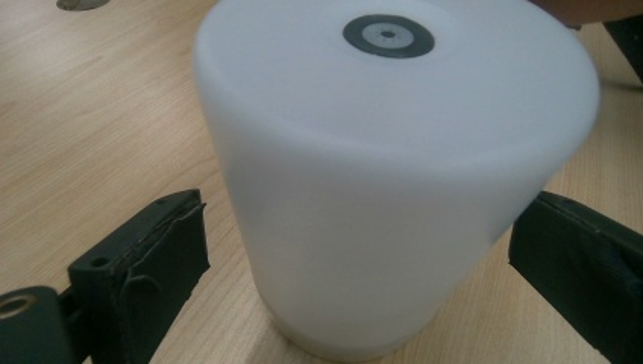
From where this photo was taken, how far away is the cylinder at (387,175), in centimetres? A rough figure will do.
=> 5
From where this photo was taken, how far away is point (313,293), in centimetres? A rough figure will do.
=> 9
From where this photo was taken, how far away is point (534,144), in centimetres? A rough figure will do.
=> 5
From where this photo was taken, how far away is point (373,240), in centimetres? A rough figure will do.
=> 7
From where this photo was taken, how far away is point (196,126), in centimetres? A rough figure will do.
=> 22
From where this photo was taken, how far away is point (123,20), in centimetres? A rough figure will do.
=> 31
